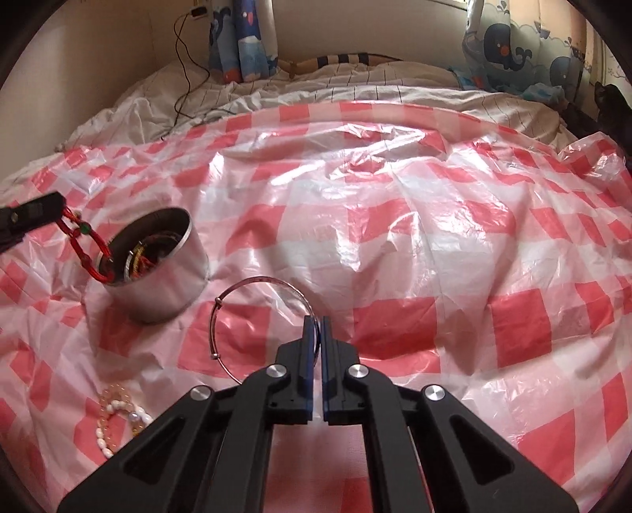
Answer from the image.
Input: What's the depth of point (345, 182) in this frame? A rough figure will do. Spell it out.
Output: Two hundred sixty millimetres.
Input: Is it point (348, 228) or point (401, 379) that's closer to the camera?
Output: Point (401, 379).
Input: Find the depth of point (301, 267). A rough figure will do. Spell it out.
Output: One hundred seventy millimetres.
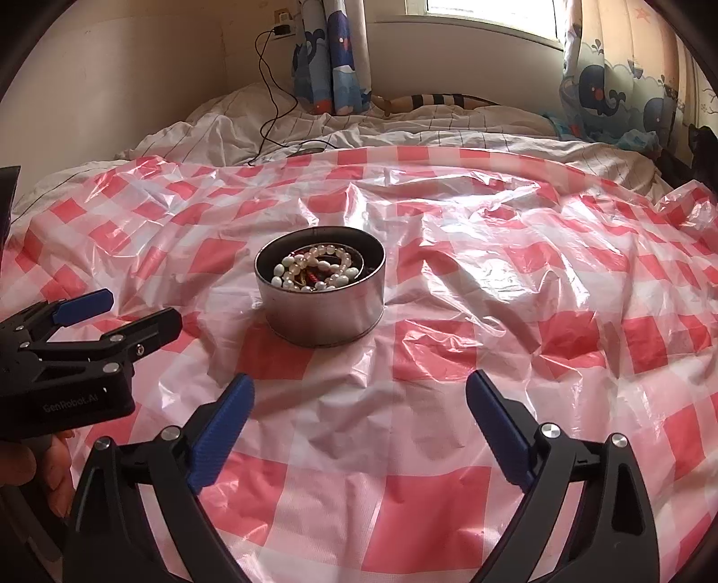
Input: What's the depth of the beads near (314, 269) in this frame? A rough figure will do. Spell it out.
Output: Two hundred six millimetres.
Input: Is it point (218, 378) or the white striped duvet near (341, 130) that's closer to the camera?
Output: Point (218, 378).
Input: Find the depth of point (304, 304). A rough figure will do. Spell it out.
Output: One hundred sixty-eight millimetres.
